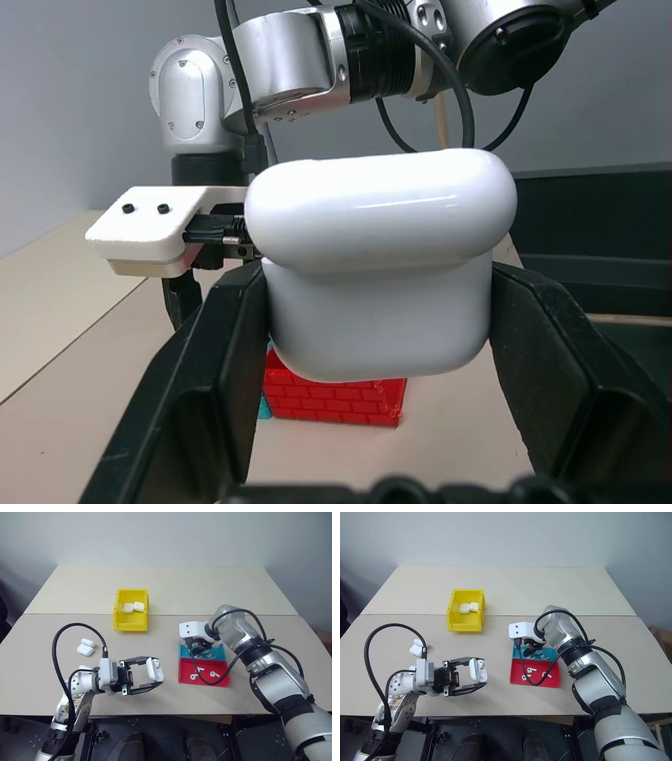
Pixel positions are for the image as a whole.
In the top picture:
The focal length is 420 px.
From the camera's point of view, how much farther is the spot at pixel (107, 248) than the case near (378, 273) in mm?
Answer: 86 mm
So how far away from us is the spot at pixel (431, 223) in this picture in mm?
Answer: 73 mm
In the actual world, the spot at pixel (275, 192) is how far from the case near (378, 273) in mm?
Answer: 26 mm
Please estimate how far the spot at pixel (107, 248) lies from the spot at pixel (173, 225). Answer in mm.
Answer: 28 mm
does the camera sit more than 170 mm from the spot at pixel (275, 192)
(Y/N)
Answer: N
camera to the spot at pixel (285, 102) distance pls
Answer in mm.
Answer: 237 mm
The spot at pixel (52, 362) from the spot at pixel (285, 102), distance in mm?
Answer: 318 mm
